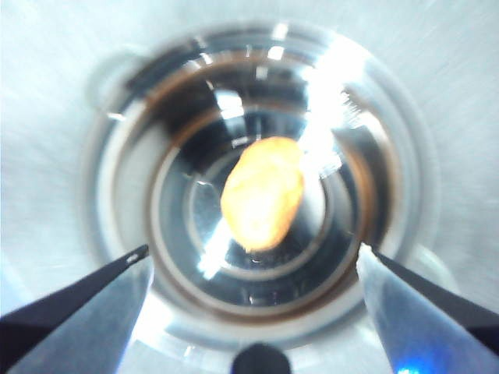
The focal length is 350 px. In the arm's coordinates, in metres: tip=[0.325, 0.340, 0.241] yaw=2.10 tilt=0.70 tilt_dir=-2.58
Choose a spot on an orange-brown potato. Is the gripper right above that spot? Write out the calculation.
Orange-brown potato: at (263, 193)
Going straight down, the gripper lands at: (259, 283)
Error right in the image ≈ 0.003 m
Error up in the image ≈ 0.059 m
Image right, in the arm's axes = (cos(yaw), sin(yaw)) = (cos(2.10), sin(2.10)) = (-0.505, 0.863)
Image up, in the arm's axes = (-sin(yaw), cos(yaw)) = (-0.863, -0.505)
Move = error right × image right + error up × image up = 0.003 × (-0.505, 0.863) + 0.059 × (-0.863, -0.505) = (-0.052, -0.027) m
Target = tip + move = (0.325, 0.340) + (-0.052, -0.027) = (0.273, 0.313) m
Length of the move = √((-0.052)² + (-0.027)²) = 0.059 m
Lined up (within 0.02 m)? 0.059 ≥ 0.02, so no
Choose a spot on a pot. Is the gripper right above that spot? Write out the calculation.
Pot: at (102, 180)
Going straight down, the gripper lands at: (259, 283)
Error right in the image ≈ -0.111 m
Error up in the image ≈ 0.065 m
Image right, in the arm's axes = (cos(yaw), sin(yaw)) = (cos(2.10), sin(2.10)) = (-0.505, 0.863)
Image up, in the arm's axes = (-sin(yaw), cos(yaw)) = (-0.863, -0.505)
Move = error right × image right + error up × image up = -0.111 × (-0.505, 0.863) + 0.065 × (-0.863, -0.505) = (0.000, -0.129) m
Target = tip + move = (0.325, 0.340) + (0.000, -0.129) = (0.325, 0.211) m
Length of the move = √(0.000² + (-0.129)²) = 0.129 m
Lined up (within 0.02 m)? 0.129 ≥ 0.02, so no
